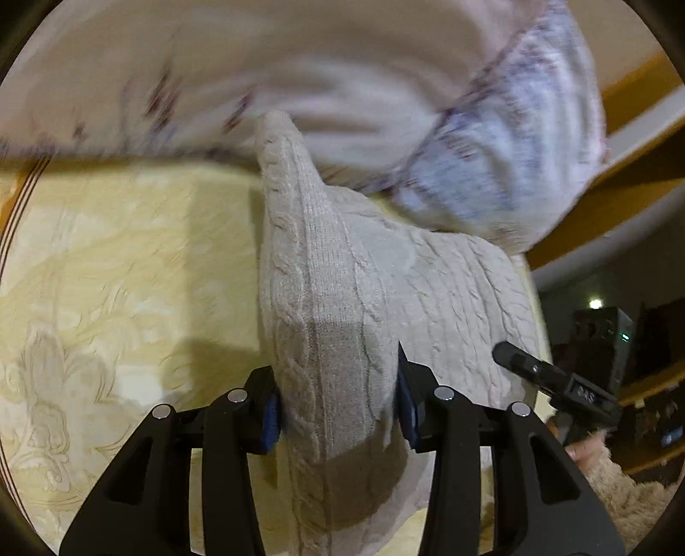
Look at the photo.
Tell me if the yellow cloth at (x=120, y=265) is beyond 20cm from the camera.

No

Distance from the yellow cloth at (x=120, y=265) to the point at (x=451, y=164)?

Approx. 28.1cm

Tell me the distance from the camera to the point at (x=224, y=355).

Approx. 13.3cm

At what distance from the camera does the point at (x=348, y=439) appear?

Approx. 7.6cm

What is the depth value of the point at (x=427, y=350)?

Approx. 14.6cm

